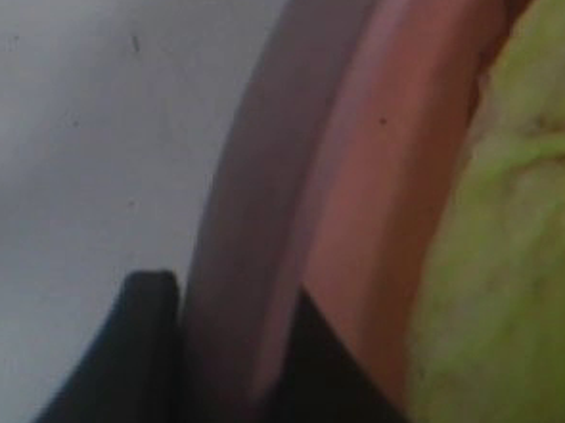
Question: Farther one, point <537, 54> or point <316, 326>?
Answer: Point <537, 54>.

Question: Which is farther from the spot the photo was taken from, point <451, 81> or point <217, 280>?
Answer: Point <451, 81>.

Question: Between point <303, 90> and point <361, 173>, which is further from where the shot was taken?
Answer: Point <361, 173>.

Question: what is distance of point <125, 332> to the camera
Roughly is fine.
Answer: Approx. 10 centimeters.

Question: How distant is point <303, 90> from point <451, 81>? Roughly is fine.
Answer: Approx. 4 centimeters.

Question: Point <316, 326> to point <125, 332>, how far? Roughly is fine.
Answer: Approx. 2 centimeters.

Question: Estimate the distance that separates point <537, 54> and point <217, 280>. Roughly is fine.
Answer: Approx. 6 centimeters.

